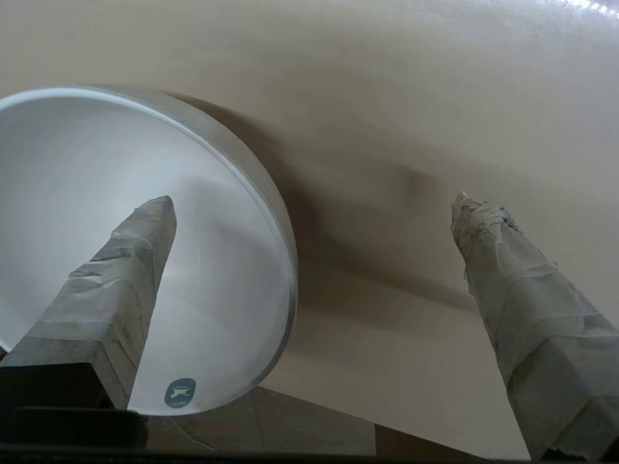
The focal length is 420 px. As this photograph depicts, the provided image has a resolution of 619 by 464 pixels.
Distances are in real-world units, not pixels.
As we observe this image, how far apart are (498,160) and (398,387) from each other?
0.407 feet

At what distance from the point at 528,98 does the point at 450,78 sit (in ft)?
0.094

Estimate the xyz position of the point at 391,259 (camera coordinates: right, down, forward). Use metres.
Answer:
(0.036, 0.012, 0.186)

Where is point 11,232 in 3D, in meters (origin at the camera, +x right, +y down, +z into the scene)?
(-0.107, 0.000, 0.142)

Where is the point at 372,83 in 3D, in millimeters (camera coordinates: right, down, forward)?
(23, -55, 154)

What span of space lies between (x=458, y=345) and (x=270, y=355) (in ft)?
0.350

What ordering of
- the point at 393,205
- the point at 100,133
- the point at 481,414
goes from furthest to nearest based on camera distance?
the point at 481,414, the point at 393,205, the point at 100,133

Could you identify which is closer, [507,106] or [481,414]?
[507,106]

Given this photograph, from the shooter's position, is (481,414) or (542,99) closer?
(542,99)

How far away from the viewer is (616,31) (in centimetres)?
14.2

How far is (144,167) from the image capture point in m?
0.164

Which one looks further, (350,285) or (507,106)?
(350,285)

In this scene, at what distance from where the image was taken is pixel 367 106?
0.518 feet

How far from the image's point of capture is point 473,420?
22.3 cm

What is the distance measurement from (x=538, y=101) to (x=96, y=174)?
0.547 ft

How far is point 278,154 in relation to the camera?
169 millimetres

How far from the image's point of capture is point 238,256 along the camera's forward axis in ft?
0.577

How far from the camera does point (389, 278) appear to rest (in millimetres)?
191

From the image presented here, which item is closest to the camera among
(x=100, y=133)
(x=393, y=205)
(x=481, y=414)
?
(x=100, y=133)

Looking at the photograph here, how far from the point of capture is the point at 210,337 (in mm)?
168

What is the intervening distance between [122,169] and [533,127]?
15.7cm

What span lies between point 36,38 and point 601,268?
0.247 m

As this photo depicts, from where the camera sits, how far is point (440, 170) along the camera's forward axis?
0.546ft
